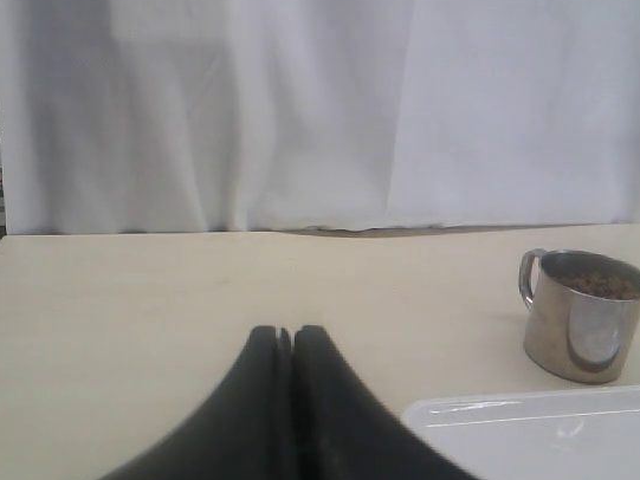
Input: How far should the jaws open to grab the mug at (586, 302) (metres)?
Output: 0.096
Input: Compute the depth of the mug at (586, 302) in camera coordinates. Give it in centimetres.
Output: 43.6
